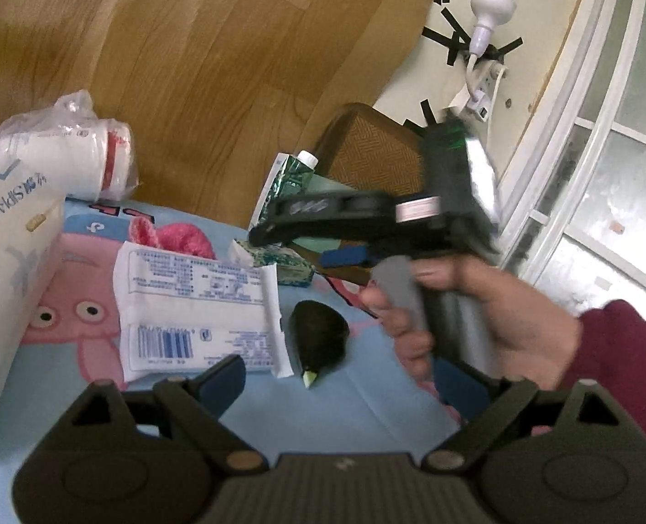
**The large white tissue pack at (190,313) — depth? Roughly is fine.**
7 inches.

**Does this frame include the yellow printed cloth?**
Nope.

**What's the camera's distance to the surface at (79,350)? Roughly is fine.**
5 inches.

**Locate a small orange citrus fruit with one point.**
This photo doesn't show any small orange citrus fruit.

